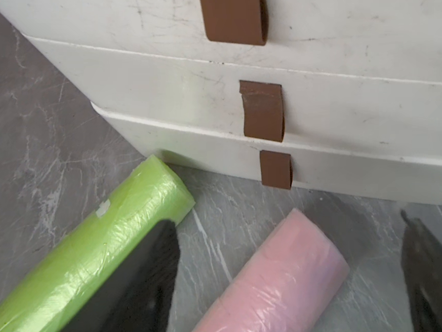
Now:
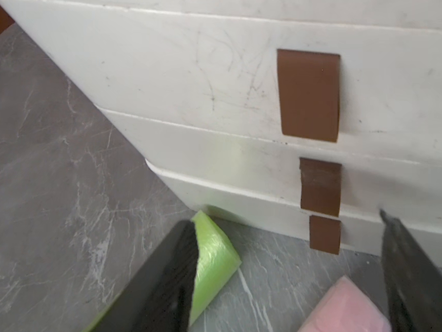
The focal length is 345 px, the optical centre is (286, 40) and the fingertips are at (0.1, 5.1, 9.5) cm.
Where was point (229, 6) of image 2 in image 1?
out of view
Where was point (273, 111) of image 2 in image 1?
[200, 21]
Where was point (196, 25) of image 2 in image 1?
out of view
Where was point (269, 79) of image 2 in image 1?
out of view
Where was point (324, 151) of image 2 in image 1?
[262, 70]
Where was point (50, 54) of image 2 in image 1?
out of view
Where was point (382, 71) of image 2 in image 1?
out of view
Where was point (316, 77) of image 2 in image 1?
out of view
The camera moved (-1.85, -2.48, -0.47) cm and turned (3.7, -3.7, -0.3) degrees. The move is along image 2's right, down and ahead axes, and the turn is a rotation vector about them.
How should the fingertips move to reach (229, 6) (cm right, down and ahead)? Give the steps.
In image 1: out of view, so can't triangulate
Estimated depth: about 10.1 cm
Right of the camera = (x - centre x) * depth / focal length = (229 - 286) * 10.1 / 345 = -1.7 cm
Down from the camera = (y - centre y) * depth / focal length = (6 - 40) * 10.1 / 345 = -1.0 cm
From the fingertips = (right, down, depth) - fingertips = (-1.7, -1.0, 10.1) - (0.1, 5.1, 9.5) = (-1.8, -6.1, 0.6) cm
Would the fingertips close on that exact spot? no
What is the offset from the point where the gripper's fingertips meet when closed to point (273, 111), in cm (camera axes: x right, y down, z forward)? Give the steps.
In image 1: (200, 21)
Lens distortion: small, but non-square pixels can throw off triangulation
Estimated depth: about 14.0 cm
Right of the camera: about -0.5 cm
Down from the camera: about 2.7 cm
From the fingertips = (right, down, depth) - fingertips = (-0.5, 2.7, 14.0) - (0.1, 5.1, 9.5) = (-0.6, -2.4, 4.5) cm
Would the fingertips close on that exact spot? no
